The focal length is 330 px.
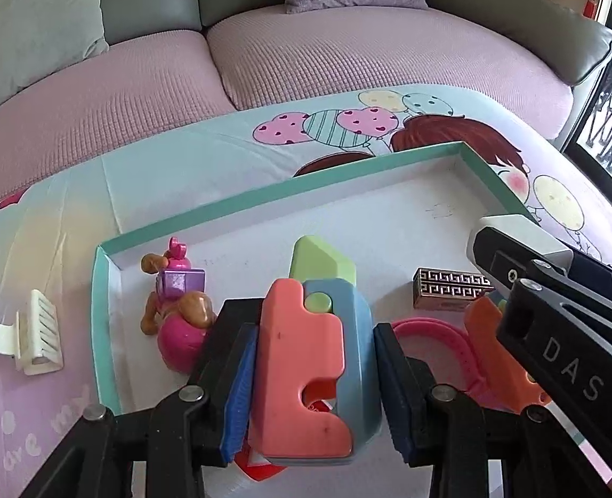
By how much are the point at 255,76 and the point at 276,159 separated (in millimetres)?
233

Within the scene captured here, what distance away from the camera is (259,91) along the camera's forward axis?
0.407m

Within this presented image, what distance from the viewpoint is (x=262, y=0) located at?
25.82 inches

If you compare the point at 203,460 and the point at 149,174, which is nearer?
the point at 203,460

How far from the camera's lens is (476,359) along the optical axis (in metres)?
0.153

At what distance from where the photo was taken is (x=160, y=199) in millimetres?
247

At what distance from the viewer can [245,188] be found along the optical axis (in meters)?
0.250

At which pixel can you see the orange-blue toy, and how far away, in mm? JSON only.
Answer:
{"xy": [315, 373], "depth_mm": 98}

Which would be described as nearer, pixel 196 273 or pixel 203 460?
pixel 203 460

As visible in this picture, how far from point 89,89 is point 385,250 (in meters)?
0.532

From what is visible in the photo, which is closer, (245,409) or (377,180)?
(245,409)

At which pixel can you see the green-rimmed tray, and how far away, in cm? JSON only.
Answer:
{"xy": [103, 309], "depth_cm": 16.9}

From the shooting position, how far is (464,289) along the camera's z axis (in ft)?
0.589

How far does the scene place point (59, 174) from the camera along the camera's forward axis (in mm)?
283

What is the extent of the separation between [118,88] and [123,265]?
374mm

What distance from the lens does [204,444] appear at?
66 mm

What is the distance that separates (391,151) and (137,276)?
229mm

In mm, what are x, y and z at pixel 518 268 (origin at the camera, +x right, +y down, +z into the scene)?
(80, 7, 105)

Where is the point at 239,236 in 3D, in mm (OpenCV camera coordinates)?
(-46, -8, 222)
